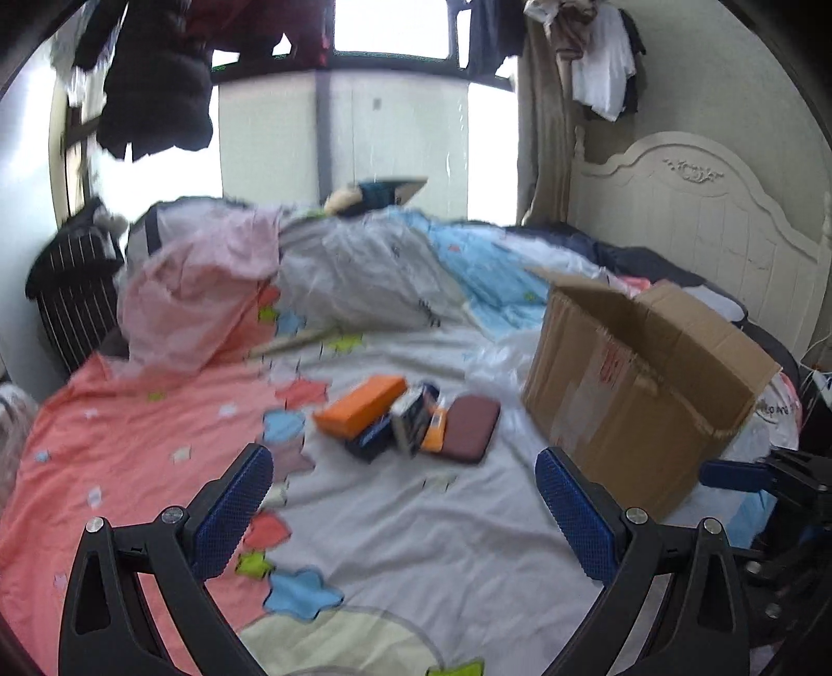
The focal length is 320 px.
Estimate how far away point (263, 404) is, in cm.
41.3
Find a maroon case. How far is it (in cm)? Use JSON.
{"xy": [471, 429], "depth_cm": 35.5}
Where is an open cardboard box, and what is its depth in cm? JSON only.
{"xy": [640, 385], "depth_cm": 19.7}
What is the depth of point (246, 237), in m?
0.531
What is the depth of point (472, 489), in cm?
29.7
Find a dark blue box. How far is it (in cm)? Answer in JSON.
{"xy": [372, 441], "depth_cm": 32.9}
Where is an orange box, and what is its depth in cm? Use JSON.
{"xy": [360, 404], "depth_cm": 34.6}
